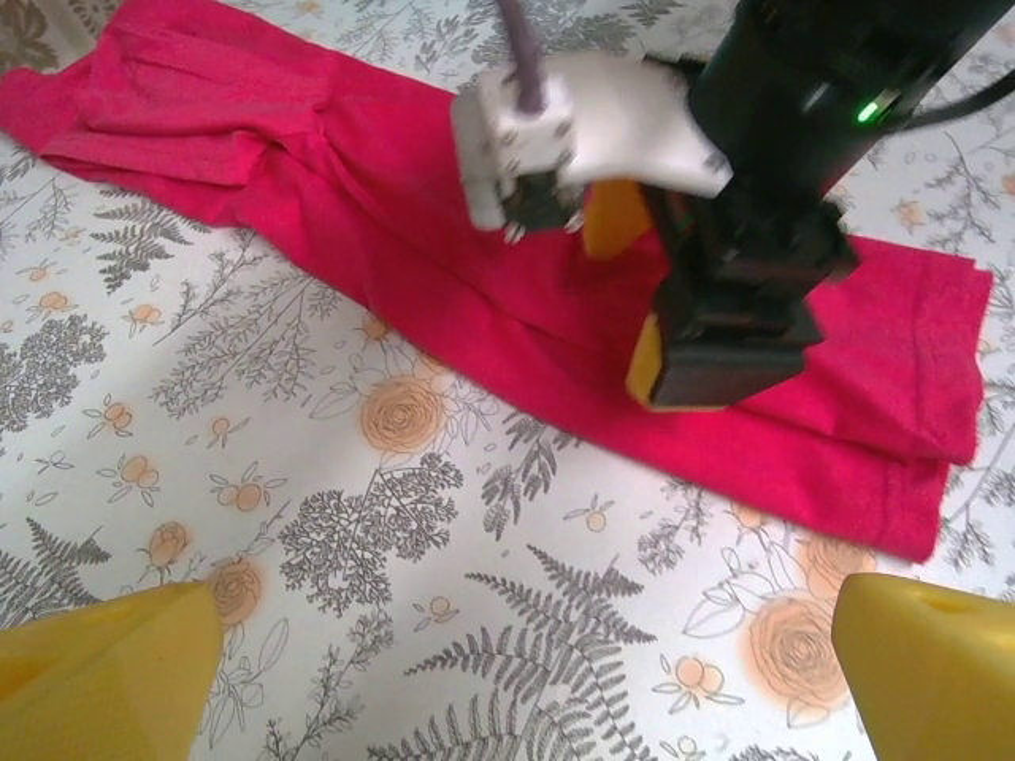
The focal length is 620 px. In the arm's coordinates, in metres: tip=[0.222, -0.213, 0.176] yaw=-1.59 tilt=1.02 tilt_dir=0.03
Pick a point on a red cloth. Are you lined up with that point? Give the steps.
Red cloth: at (202, 110)
Spot straight below the gripper: (557, 702)
Offset right in the picture ≈ -0.208 m
Offset up in the picture ≈ 0.331 m
Picture right, in the arm's axes = (cos(yaw), sin(yaw)) = (cos(-1.59), sin(-1.59)) = (-0.019, -1.000)
Picture up, in the arm's axes = (-sin(yaw), cos(yaw)) = (1.000, -0.019)
Move = offset right · picture right + offset up · picture up = -0.208 · (-0.019, -1.000) + 0.331 · (1.000, -0.019) = (0.335, 0.202) m
New position = tip + move = (0.222, -0.213) + (0.335, 0.202) = (0.557, -0.011) m
Distance to move = √(0.335² + 0.202²) = 0.391 m
Lined up (within 0.02 m)? 0.391 ≥ 0.02, so no
